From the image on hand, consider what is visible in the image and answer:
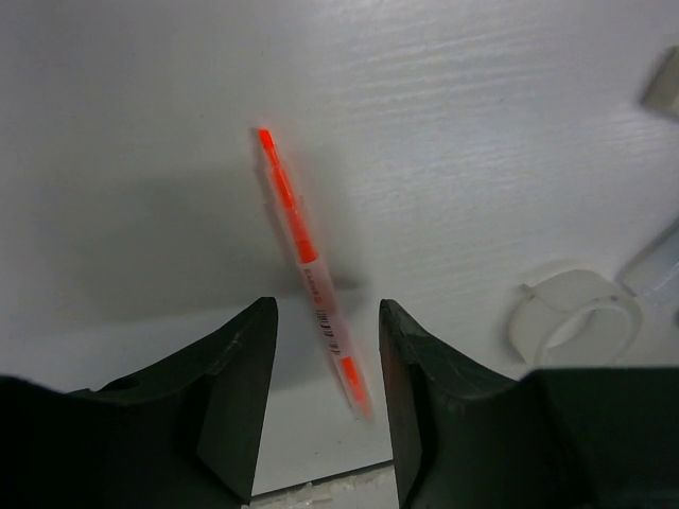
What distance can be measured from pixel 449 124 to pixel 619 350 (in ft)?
0.477

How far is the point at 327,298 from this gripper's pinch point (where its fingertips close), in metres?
0.007

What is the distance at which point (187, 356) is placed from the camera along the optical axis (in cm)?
9.1

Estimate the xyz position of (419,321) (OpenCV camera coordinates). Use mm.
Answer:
(32, 26, 174)

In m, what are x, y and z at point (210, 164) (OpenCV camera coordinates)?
(-0.040, -0.029, 0.125)

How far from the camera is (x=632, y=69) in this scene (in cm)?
13.4

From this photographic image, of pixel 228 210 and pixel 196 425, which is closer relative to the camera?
pixel 196 425

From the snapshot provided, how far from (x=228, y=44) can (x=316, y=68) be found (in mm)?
24

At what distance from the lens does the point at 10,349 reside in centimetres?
14.6

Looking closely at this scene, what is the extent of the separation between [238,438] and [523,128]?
127 mm

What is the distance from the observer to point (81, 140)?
0.378 feet

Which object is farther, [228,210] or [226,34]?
[228,210]

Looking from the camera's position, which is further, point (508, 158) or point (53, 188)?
point (508, 158)

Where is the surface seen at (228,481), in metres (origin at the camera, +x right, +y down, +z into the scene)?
(-0.024, 0.046, 0.086)

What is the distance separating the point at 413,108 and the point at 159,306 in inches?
4.33

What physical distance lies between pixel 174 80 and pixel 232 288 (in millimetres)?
71

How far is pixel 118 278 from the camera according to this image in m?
0.139

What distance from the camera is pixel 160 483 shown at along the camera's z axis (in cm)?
6.0

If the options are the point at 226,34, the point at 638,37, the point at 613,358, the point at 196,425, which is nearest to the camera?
the point at 196,425

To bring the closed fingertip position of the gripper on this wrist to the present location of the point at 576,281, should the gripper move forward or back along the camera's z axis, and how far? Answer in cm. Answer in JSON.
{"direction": "forward", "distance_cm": 2.4}

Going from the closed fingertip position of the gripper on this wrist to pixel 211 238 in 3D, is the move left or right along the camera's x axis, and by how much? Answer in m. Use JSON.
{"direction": "left", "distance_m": 0.038}

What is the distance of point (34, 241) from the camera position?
0.127 metres

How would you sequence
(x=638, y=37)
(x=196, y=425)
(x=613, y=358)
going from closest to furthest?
(x=196, y=425) < (x=638, y=37) < (x=613, y=358)

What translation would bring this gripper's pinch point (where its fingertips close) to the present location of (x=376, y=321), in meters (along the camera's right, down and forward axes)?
(0.020, 0.009, 0.021)

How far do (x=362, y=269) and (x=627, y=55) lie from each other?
111 mm

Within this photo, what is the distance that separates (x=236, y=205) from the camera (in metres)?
0.133

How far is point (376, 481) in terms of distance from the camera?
0.226m
